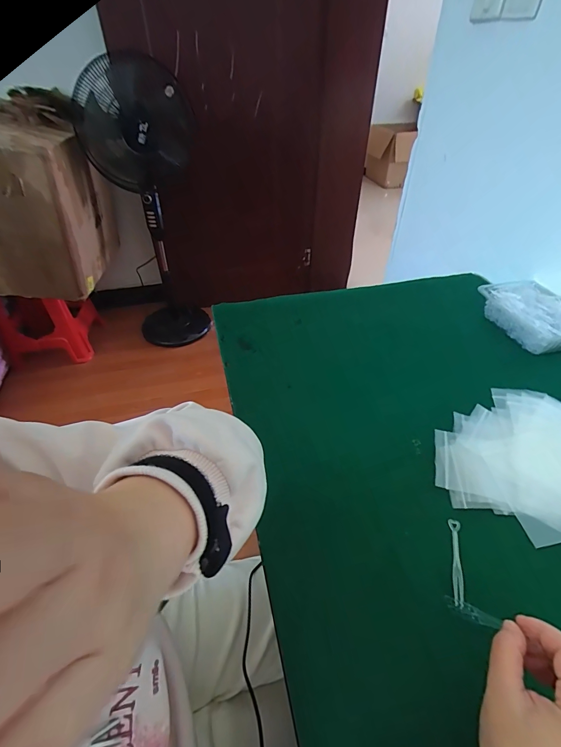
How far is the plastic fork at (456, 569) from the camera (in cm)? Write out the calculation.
Endpoints: (453, 519), (459, 607)
Physical span ~ 9.1 cm
Apparent span = sqrt((459 - 453)**2 + (607 - 519)**2) = 88 px
Focal length ~ 360 px
Distance from the camera = focal length * physical span / apparent span = 360 * 9.1 / 88 = 37.2 cm
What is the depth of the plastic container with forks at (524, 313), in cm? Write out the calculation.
Endpoints: (484, 315), (560, 315)
Physical span ~ 13.9 cm
Apparent span = 560 - 484 = 76 px
Distance from the camera = focal length * physical span / apparent span = 360 * 13.9 / 76 = 65.8 cm
